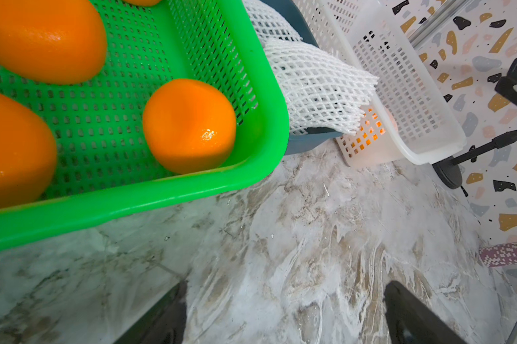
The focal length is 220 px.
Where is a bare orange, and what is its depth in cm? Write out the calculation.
Location: (187, 114)
Opposite edges: (144, 134), (235, 115)
Size in the image = √((235 − 144)² + (134 − 115)²) = 93 px
Physical size ≈ 7.1 cm
Distance = focal length × physical size ÷ size in the image = 220 × 7.1 ÷ 93 = 16.8 cm
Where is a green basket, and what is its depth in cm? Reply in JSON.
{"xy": [190, 38], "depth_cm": 24.4}
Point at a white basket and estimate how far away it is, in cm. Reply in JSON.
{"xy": [353, 27], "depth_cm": 48.7}
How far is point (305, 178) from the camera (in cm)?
29.6
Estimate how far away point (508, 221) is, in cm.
54.9
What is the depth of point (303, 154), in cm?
31.2
